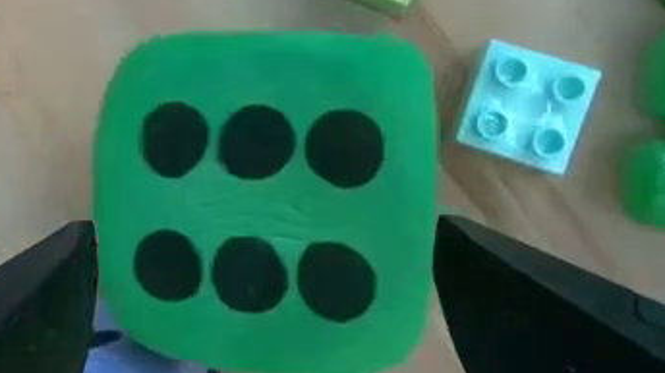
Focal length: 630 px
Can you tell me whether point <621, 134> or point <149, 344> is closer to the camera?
point <149, 344>
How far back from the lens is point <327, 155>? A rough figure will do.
14 centimetres
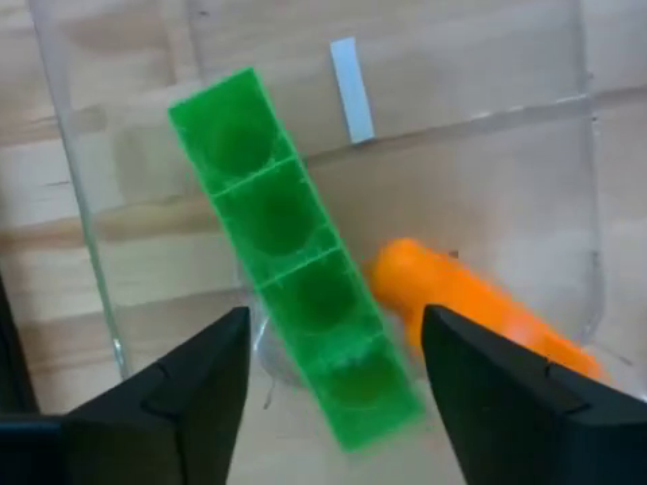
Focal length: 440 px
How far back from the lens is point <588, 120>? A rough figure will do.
17 centimetres
